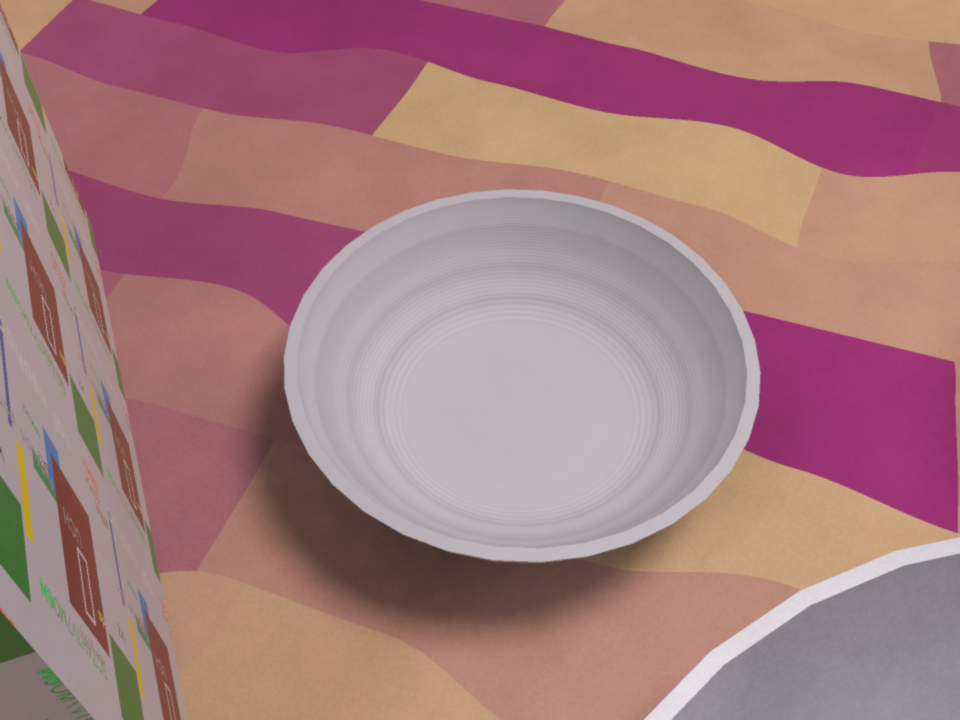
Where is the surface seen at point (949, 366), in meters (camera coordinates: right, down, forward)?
(0.127, 0.002, 0.269)

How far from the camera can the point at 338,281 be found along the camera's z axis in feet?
0.829

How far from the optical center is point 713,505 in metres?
0.242

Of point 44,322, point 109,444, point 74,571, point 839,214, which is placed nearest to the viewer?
point 74,571

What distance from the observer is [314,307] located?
0.245 meters

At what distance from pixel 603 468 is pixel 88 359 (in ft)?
0.398

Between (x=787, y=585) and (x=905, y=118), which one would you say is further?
(x=905, y=118)

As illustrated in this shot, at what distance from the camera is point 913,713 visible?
0.196m

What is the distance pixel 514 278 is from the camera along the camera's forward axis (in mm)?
274

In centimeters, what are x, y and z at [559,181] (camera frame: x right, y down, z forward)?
(2.5, -5.6, 31.5)

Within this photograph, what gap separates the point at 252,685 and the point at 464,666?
1.79 inches

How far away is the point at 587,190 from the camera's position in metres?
0.312

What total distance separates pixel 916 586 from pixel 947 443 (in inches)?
3.20

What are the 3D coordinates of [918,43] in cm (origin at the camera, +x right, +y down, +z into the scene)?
(16.0, -11.6, 36.4)

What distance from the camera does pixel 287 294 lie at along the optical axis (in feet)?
0.932

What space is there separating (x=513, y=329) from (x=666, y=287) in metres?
0.042

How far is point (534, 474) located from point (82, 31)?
25.0 centimetres

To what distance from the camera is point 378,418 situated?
249 millimetres

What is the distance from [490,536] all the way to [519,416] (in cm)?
4.0

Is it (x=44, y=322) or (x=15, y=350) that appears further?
(x=44, y=322)

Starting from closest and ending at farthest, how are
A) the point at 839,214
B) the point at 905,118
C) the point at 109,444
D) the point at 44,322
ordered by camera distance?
the point at 44,322 < the point at 109,444 < the point at 839,214 < the point at 905,118

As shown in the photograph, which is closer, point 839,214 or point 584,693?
point 584,693

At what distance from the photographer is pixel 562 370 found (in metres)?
0.262
